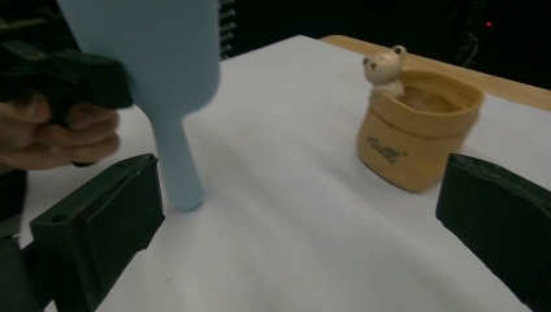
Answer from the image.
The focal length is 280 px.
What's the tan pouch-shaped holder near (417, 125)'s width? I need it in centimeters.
Maybe 7.5 cm.
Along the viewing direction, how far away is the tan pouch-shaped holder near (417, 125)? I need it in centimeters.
Approximately 19.7 cm.
